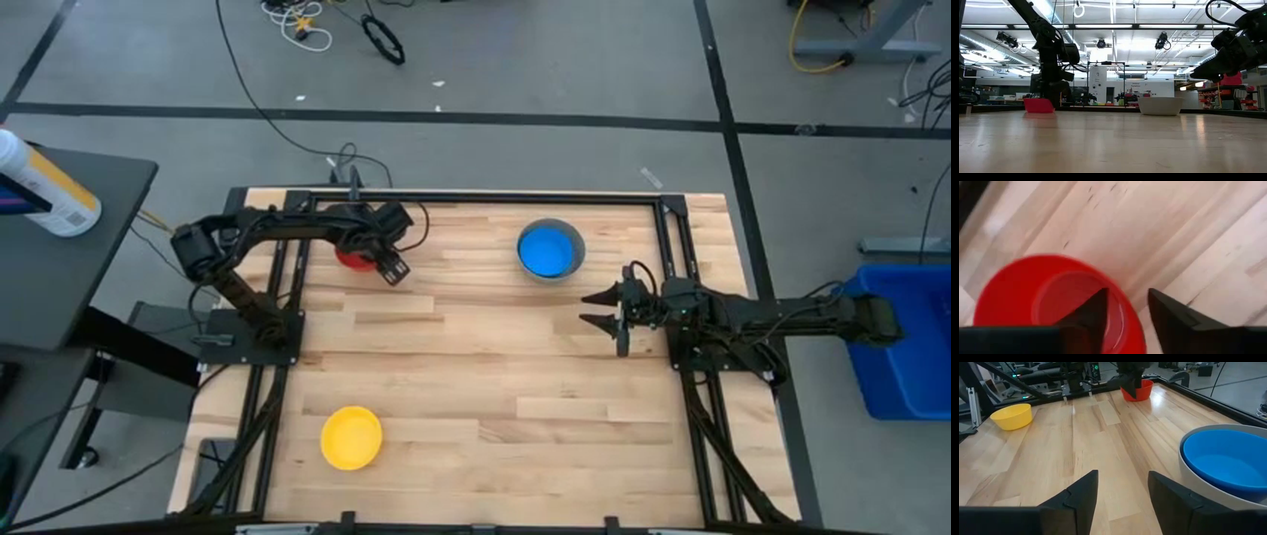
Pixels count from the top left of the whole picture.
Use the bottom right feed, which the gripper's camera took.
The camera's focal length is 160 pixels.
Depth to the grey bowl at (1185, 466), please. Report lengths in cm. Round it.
19 centimeters.
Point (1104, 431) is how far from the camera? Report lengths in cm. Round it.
40 centimeters.
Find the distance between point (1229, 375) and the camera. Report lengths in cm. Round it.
326 centimeters.
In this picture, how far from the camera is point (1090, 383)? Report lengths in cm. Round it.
68 centimeters.
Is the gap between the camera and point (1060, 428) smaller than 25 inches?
Yes.
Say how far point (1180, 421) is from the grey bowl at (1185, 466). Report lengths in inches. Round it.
9 inches.
